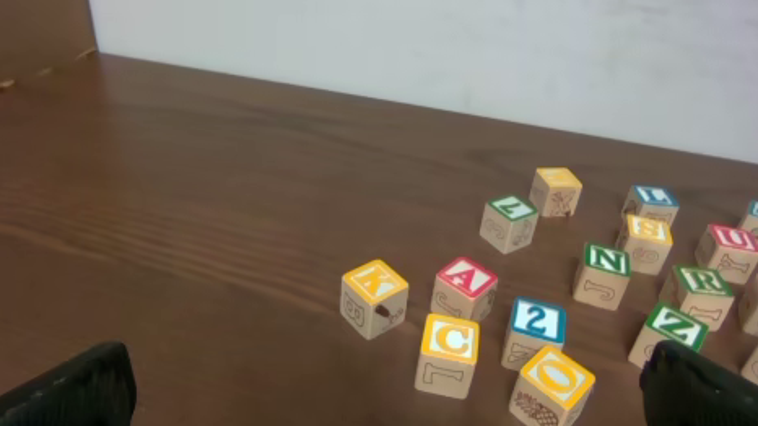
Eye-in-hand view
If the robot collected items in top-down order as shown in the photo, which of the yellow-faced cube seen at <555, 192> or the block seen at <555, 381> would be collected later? The block
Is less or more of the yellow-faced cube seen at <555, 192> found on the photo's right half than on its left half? More
